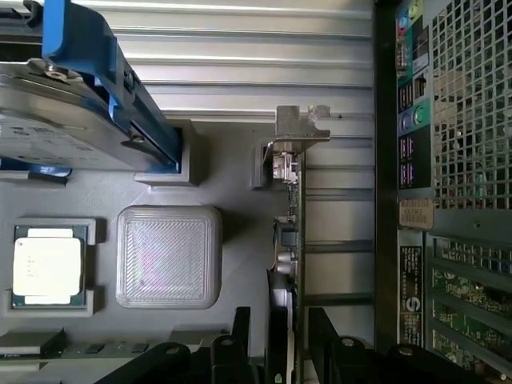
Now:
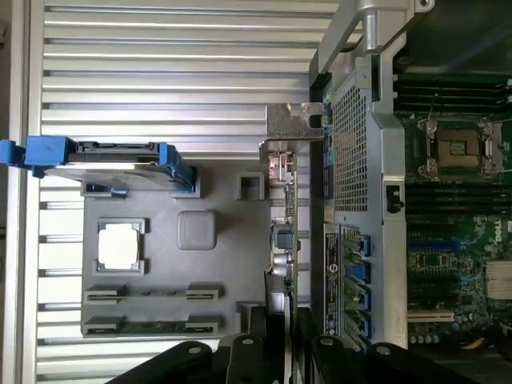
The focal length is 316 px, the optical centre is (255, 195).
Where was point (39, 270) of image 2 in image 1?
out of view
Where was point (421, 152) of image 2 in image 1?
out of view
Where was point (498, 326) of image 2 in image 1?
out of view
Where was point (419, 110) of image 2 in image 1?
out of view
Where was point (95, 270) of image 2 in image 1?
[8, 308]
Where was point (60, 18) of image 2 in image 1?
out of view
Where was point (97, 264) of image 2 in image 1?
[11, 297]
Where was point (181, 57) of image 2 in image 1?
out of view
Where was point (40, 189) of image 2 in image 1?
out of view
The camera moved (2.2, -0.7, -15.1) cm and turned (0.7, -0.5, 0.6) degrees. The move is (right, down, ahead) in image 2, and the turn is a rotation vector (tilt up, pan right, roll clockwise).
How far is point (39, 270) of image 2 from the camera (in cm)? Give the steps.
Match in image 1: out of view, so can't triangulate
Depth by eye ≈ 36.9 cm
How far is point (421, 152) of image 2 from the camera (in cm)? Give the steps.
Match in image 1: out of view, so can't triangulate
Depth by eye ≈ 37.6 cm
